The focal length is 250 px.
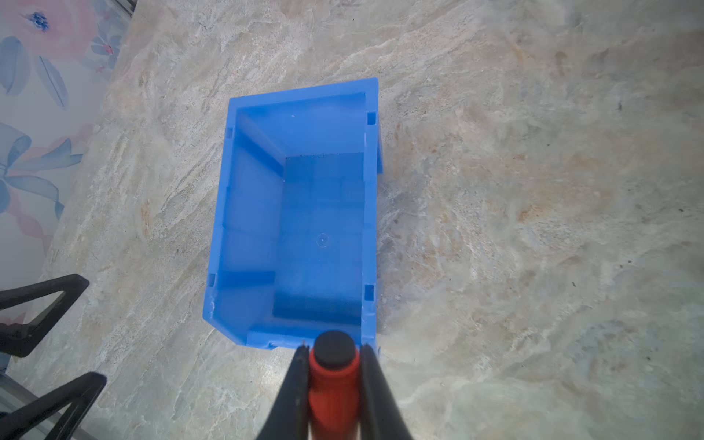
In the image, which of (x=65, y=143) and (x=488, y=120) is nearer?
(x=488, y=120)

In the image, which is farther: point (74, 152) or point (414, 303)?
point (74, 152)

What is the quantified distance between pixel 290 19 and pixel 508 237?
1.415ft

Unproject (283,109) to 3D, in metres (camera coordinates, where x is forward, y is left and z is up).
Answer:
(0.247, 0.051, 0.103)

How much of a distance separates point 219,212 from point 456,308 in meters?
0.263

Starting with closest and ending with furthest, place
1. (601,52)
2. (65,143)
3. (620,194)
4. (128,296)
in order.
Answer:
1. (620,194)
2. (601,52)
3. (128,296)
4. (65,143)

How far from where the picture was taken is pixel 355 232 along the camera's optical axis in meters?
0.308

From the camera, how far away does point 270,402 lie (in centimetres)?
30.3

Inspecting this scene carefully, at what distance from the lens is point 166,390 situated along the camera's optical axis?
342mm

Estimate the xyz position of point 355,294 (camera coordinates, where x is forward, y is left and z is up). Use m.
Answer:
(0.298, -0.024, -0.085)

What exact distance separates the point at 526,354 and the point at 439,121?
256 millimetres

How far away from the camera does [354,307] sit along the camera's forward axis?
0.971 feet

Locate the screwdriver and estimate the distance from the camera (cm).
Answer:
(334, 380), 7.5 cm

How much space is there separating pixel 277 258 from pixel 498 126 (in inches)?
12.23

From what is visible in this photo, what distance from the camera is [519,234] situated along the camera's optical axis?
0.266 meters

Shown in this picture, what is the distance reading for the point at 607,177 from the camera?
0.838ft

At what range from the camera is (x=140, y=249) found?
396 mm

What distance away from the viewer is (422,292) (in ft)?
0.920
